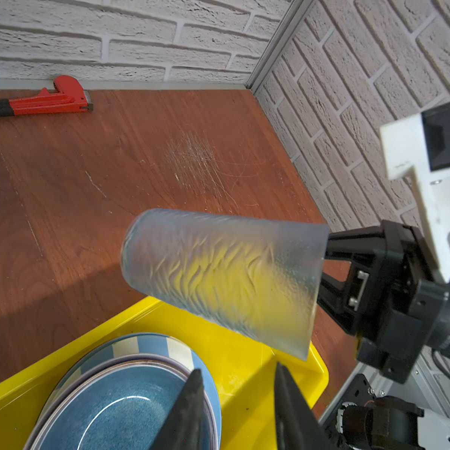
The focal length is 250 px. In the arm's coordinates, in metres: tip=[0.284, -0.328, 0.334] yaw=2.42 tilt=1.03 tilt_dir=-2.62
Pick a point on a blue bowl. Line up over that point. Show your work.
Blue bowl: at (120, 413)
Where the gripper would land: (143, 380)
Error right in the image ≈ -0.012 m
Error up in the image ≈ -0.028 m
Image right, in the arm's axes = (cos(yaw), sin(yaw)) = (cos(2.42), sin(2.42)) = (-0.751, 0.661)
Image up, in the arm's axes = (-sin(yaw), cos(yaw)) = (-0.661, -0.751)
Move = error right · image right + error up · image up = -0.012 · (-0.751, 0.661) + (-0.028) · (-0.661, -0.751) = (0.028, 0.013) m
Goal = tip + move = (0.284, -0.328) + (0.028, 0.013) = (0.312, -0.315) m
Length of the move = √(0.028² + 0.013²) = 0.031 m
Already lined up (within 0.02 m)? 0.031 ≥ 0.02, so no
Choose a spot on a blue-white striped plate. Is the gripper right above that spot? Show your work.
Blue-white striped plate: at (144, 342)
Where the gripper would land: (143, 380)
Error right in the image ≈ 0.009 m
Error up in the image ≈ 0.040 m
Image right, in the arm's axes = (cos(yaw), sin(yaw)) = (cos(2.42), sin(2.42)) = (-0.751, 0.661)
Image up, in the arm's axes = (-sin(yaw), cos(yaw)) = (-0.661, -0.751)
Move = error right · image right + error up · image up = 0.009 · (-0.751, 0.661) + 0.040 · (-0.661, -0.751) = (-0.033, -0.024) m
Goal = tip + move = (0.284, -0.328) + (-0.033, -0.024) = (0.251, -0.352) m
Length of the move = √((-0.033)² + (-0.024)²) = 0.041 m
Lined up (within 0.02 m)? 0.041 ≥ 0.02, so no
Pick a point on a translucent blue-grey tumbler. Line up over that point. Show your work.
Translucent blue-grey tumbler: at (225, 280)
Where the gripper would land: (143, 380)
Error right in the image ≈ 0.012 m
Error up in the image ≈ 0.050 m
Image right, in the arm's axes = (cos(yaw), sin(yaw)) = (cos(2.42), sin(2.42)) = (-0.751, 0.661)
Image up, in the arm's axes = (-sin(yaw), cos(yaw)) = (-0.661, -0.751)
Move = error right · image right + error up · image up = 0.012 · (-0.751, 0.661) + 0.050 · (-0.661, -0.751) = (-0.042, -0.030) m
Goal = tip + move = (0.284, -0.328) + (-0.042, -0.030) = (0.242, -0.358) m
Length of the move = √((-0.042)² + (-0.030)²) = 0.052 m
Already lined up (within 0.02 m)? 0.052 ≥ 0.02, so no
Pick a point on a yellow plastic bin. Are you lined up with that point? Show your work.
Yellow plastic bin: at (3, 393)
Where the gripper would land: (143, 380)
Error right in the image ≈ -0.110 m
Error up in the image ≈ -0.008 m
Image right, in the arm's axes = (cos(yaw), sin(yaw)) = (cos(2.42), sin(2.42)) = (-0.751, 0.661)
Image up, in the arm's axes = (-sin(yaw), cos(yaw)) = (-0.661, -0.751)
Move = error right · image right + error up · image up = -0.110 · (-0.751, 0.661) + (-0.008) · (-0.661, -0.751) = (0.088, -0.067) m
Goal = tip + move = (0.284, -0.328) + (0.088, -0.067) = (0.372, -0.395) m
Length of the move = √(0.088² + (-0.067)²) = 0.111 m
Lined up (within 0.02 m)? 0.111 ≥ 0.02, so no
